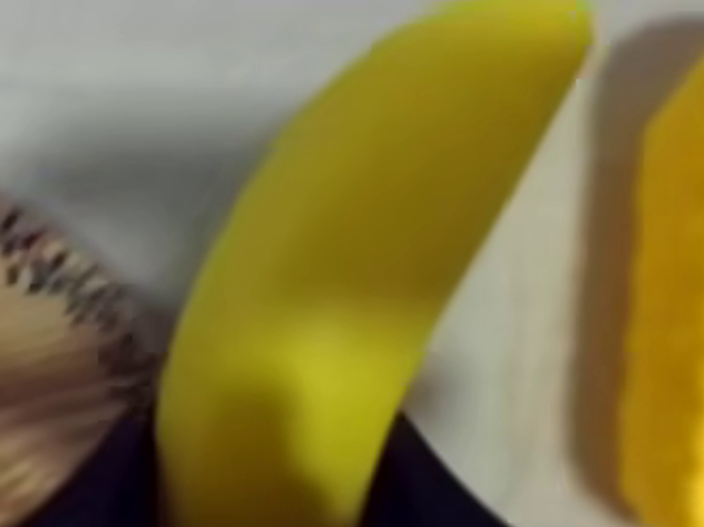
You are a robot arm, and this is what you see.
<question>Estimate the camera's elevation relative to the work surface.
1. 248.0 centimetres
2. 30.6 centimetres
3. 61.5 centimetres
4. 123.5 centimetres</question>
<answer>2</answer>
